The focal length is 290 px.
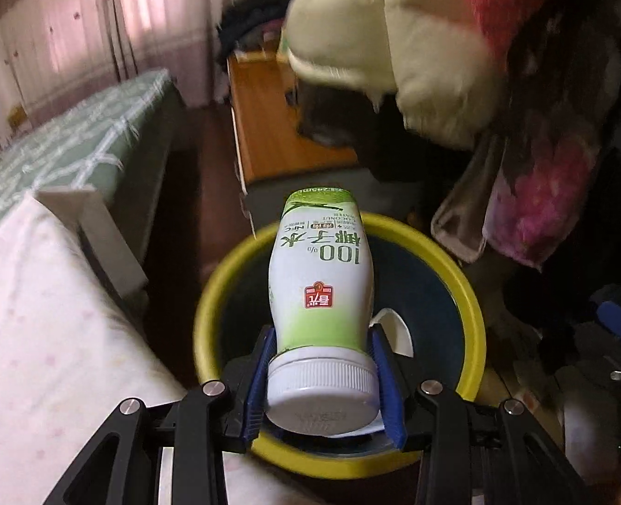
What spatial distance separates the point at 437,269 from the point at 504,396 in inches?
19.51

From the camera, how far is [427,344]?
0.274m

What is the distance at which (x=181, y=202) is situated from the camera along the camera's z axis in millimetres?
1488

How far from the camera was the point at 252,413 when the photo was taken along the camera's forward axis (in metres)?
0.070

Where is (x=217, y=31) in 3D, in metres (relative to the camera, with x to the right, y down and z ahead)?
(-0.821, -1.943, 1.840)

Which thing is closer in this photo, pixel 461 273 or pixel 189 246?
pixel 461 273

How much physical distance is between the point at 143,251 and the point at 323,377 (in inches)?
39.56

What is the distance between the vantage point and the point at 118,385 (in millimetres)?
131

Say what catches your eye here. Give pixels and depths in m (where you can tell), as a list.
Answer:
- pink floral cloth (534, 201): 0.204 m
- wooden cabinet (265, 123): 0.723 m
- green patterned cover (66, 146)
- white cap (323, 391): 0.076 m

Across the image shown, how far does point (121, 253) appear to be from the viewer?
1.428 ft

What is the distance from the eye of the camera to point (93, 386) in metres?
0.127

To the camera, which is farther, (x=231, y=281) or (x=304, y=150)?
(x=304, y=150)

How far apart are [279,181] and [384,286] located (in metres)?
0.337

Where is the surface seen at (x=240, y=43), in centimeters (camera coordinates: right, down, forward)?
(-49.5, -145.6, 154.1)

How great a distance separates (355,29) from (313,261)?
0.793ft

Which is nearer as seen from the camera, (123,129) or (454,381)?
(454,381)

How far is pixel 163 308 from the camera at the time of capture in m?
1.046

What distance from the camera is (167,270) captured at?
3.860 ft
